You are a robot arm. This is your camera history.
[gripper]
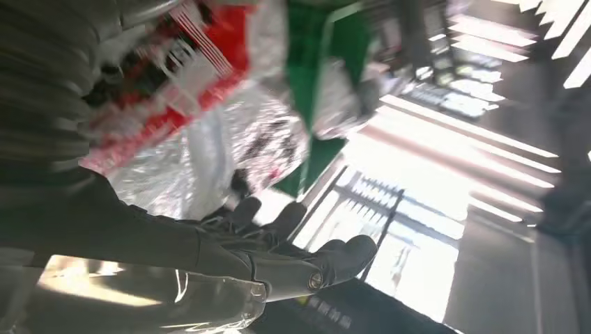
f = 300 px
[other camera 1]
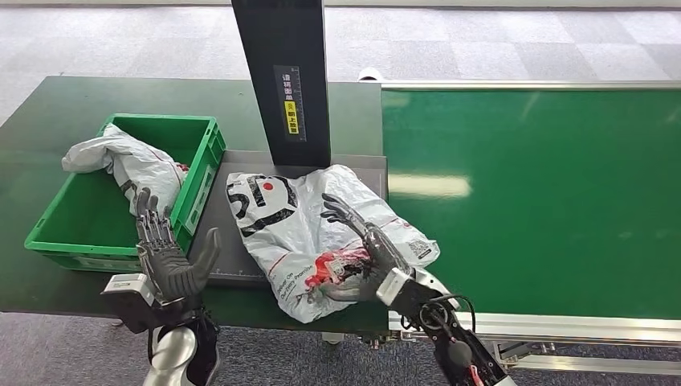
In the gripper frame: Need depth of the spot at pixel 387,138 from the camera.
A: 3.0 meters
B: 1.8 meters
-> A
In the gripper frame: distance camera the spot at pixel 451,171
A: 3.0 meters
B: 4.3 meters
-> A
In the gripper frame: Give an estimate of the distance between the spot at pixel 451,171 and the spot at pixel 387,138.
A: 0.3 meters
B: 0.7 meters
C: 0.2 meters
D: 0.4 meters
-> B
